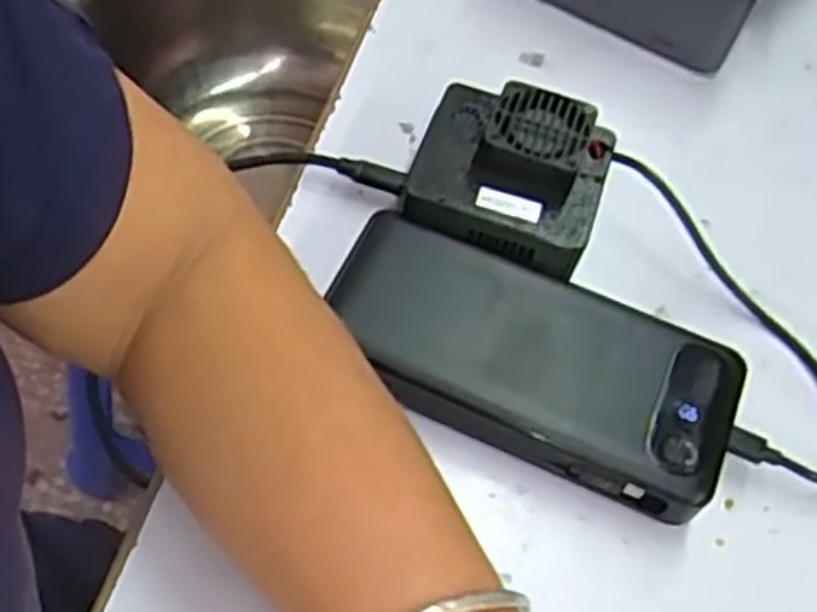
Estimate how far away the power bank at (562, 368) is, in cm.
36.9
